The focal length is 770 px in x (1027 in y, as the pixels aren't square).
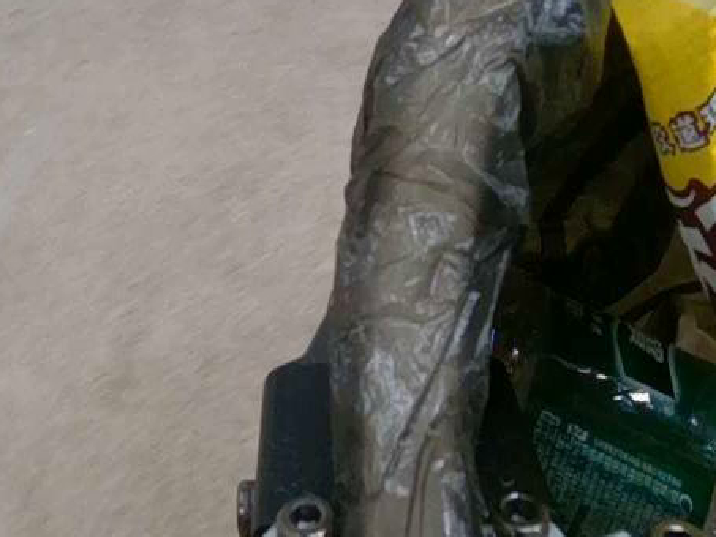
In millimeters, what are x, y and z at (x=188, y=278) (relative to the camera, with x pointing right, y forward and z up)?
(-159, 715, -7)

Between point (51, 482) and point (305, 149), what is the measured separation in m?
0.407

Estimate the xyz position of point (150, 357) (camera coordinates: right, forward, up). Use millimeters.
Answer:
(-177, 648, -57)

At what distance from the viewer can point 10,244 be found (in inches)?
29.25

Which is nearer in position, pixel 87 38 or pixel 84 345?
pixel 84 345

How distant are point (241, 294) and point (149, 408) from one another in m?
0.126

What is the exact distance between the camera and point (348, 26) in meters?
1.064

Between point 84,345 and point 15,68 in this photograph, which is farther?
point 15,68

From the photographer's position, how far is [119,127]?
89.1cm

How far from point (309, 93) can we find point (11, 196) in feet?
1.156

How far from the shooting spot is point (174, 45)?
1.022m

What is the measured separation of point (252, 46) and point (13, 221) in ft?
1.243

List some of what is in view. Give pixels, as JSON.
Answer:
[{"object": "green label", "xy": [625, 458]}]

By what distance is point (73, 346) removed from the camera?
0.651 m

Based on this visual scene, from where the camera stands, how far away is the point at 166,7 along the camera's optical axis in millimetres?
1101

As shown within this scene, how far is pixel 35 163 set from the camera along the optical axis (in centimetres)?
83.6

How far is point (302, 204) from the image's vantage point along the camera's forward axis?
31.17 inches
